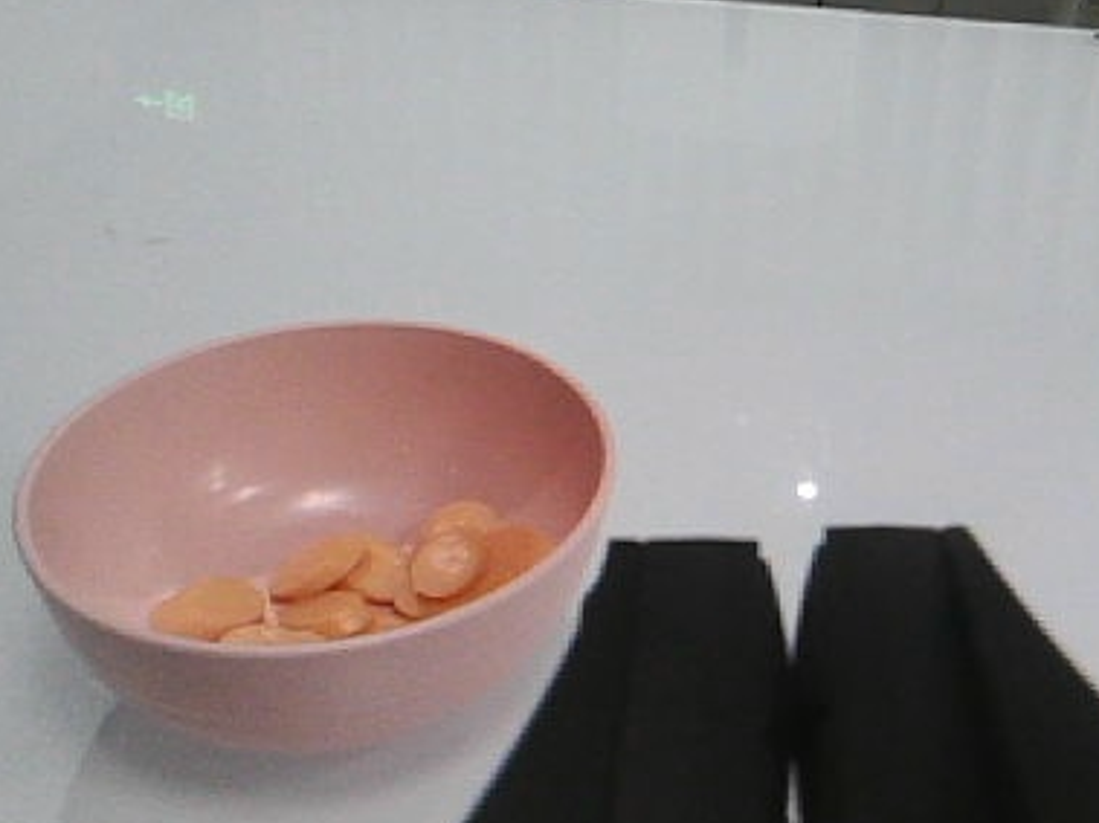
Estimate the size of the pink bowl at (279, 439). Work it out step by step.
Physical size ≈ 12.3 cm
Opposite edges: (18, 536), (595, 536)
Apparent size = 595 - 18 = 577 px
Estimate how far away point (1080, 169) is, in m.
0.688
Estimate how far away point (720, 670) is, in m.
0.100
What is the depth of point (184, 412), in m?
0.371
